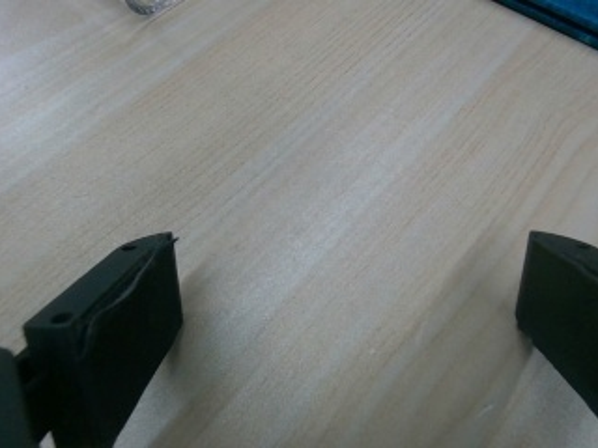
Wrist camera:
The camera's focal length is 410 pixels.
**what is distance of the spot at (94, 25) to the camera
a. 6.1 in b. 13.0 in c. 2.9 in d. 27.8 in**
a.

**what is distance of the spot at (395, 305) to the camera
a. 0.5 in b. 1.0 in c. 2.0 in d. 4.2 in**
d.

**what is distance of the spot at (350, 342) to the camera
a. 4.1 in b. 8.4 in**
a.

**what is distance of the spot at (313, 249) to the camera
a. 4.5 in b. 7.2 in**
a.

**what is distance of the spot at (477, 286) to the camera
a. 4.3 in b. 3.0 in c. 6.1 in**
a.

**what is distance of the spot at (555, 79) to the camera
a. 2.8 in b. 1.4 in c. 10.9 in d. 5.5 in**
d.

